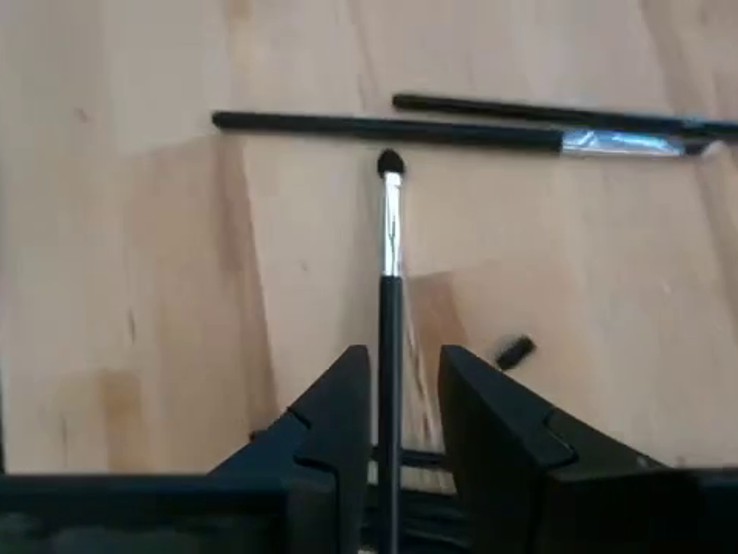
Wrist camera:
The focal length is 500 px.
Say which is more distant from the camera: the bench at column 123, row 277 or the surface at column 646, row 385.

Probably the bench at column 123, row 277.

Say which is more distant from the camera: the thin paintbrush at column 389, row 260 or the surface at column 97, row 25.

Probably the surface at column 97, row 25.

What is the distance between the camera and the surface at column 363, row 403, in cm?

About 7.8 centimeters from the camera.

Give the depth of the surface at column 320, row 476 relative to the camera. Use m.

0.053 meters from the camera.

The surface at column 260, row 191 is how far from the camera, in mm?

I'd say 149 millimeters.

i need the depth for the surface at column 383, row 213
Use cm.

Roughly 14.2 centimeters from the viewpoint.

